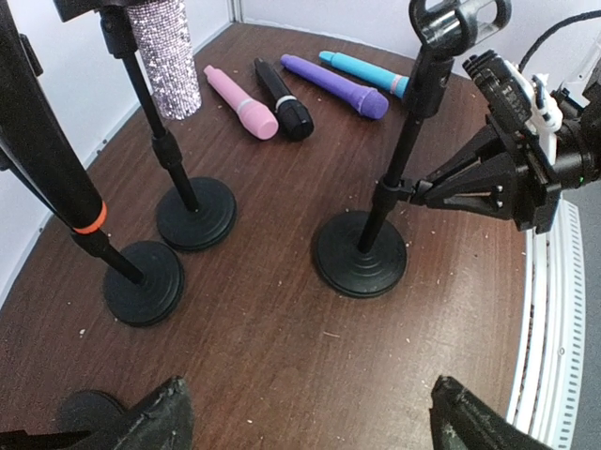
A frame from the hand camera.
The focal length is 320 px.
- If the pink microphone were nudged slightly to the left from the camera's view, would the pink microphone and the glitter mic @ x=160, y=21 end up further apart or closer together?
= closer together
- After a 90-degree counterclockwise rotation of the image, is the pink microphone positioned below or above the glitter mic?
= above
- Would the glitter mic need a longer hook than the pink microphone to pull it in to the camera?
= no
